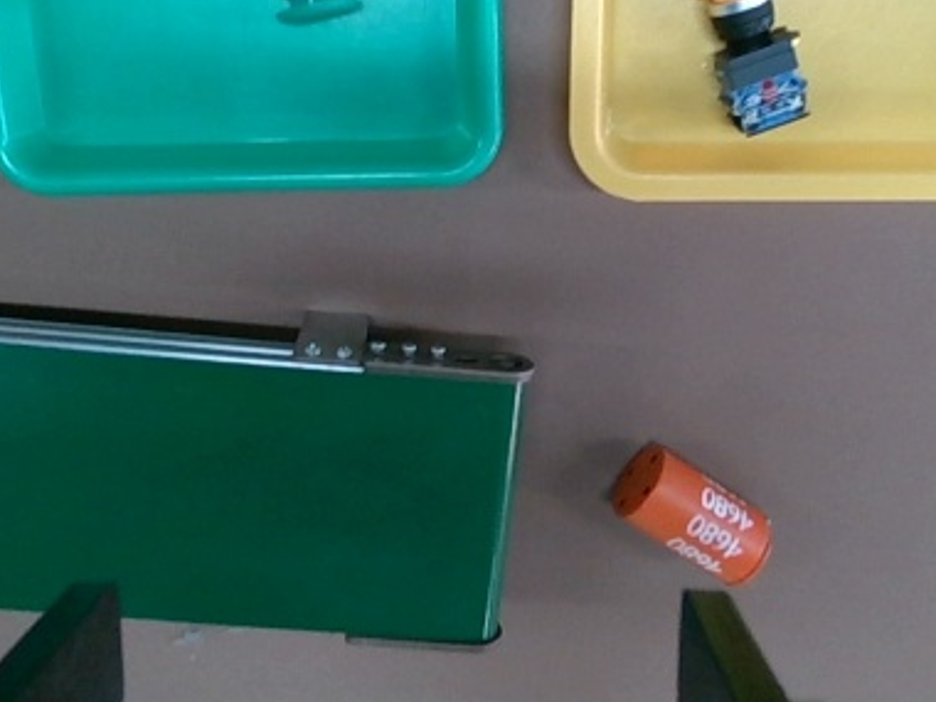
What planar nudge makes the fingers point straight at the trays at 50,141? Roughly is fine. Reply in plain English.
Answer:
Pointing the fingers straight at the trays at 50,141 calls for a shift of 0.20 metres left and 0.09 metres up.
what's the forward distance to the trays at 50,141 from the fingertips along the gripper's pointing direction
Roughly is fine. Reply in plain English.
Answer:
The along-axis distance from the fingertips to the trays at 50,141 works out to 0.33 metres.
